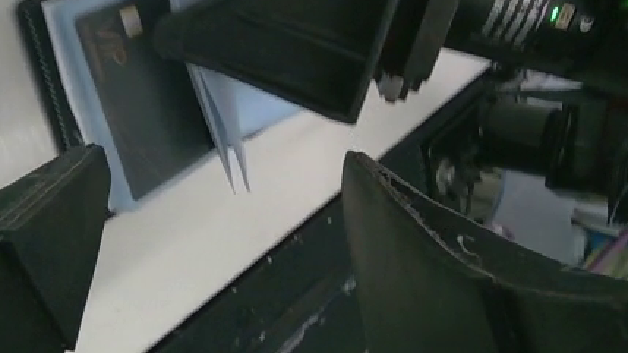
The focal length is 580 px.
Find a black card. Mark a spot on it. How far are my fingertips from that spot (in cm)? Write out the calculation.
Where the fingertips would meet: pixel (222, 157), depth ≈ 15.0 cm
Black card: pixel (154, 117), depth ≈ 25.6 cm
Forward = object depth - fingertip depth = 25.6 - 15.0 = 10.6 cm
Right of the fingertips ≈ -3.4 cm
Down from the fingertips ≈ -0.6 cm
Straight-line distance = √(forward² + right² + down²) = √(10.6² + (-3.4)² + (-0.6)²) = 11.1 cm
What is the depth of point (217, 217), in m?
0.31
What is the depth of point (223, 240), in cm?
31.3
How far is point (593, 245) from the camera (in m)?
0.81
